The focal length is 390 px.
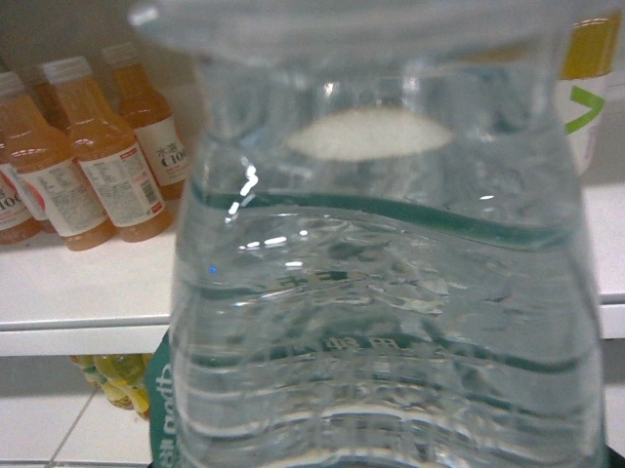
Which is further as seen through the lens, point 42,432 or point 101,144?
point 42,432

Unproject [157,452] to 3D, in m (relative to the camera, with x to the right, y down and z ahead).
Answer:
(-0.040, 0.052, 0.096)

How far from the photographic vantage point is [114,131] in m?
0.405

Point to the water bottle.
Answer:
(381,282)

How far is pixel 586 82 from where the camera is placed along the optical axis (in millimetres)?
311

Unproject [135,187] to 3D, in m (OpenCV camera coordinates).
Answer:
(-0.202, -0.062, 0.428)

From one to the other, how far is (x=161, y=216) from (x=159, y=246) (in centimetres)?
4.1

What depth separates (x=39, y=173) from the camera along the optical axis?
414 mm

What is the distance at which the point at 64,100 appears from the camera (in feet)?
1.270

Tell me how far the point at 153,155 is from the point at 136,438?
1.406 feet

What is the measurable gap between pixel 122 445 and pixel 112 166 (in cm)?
43.7

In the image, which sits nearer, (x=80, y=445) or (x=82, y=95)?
(x=82, y=95)

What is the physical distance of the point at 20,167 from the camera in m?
0.414

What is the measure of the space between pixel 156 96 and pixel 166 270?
23.0 centimetres

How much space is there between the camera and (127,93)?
0.467 metres

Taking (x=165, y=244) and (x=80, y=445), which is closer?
(x=165, y=244)

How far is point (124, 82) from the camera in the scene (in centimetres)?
46.4

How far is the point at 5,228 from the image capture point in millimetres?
515
